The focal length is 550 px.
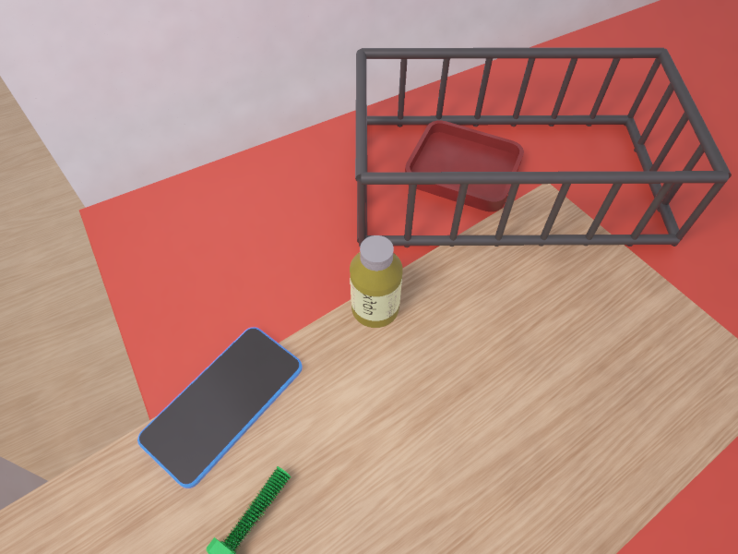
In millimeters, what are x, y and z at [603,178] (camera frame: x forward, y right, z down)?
(528, 226, -94)

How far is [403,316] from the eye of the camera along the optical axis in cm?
56.8

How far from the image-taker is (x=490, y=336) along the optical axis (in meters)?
0.56

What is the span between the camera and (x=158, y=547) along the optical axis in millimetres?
447

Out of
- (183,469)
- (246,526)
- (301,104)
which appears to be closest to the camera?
(246,526)

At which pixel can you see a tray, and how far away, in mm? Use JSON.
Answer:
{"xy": [465, 155], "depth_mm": 696}

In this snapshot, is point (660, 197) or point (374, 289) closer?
point (374, 289)

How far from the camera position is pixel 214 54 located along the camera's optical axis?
710 millimetres

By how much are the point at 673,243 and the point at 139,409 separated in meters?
1.24

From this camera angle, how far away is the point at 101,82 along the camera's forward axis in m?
0.67

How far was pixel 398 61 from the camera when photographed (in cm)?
87.4

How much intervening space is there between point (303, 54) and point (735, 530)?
2.406ft

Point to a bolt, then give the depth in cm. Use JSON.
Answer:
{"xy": [251, 514], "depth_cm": 44.5}

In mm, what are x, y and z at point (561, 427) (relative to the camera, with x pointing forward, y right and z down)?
(503, 176, 138)

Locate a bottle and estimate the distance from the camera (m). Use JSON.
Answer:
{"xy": [375, 283], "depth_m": 0.498}

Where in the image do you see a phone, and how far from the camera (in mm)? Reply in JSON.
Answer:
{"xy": [219, 406], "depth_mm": 505}

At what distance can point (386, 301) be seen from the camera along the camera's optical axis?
52.0 cm

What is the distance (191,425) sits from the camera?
0.49 metres

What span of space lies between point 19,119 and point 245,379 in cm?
195.4

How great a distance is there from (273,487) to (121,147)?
522 mm

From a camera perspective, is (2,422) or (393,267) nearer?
(393,267)
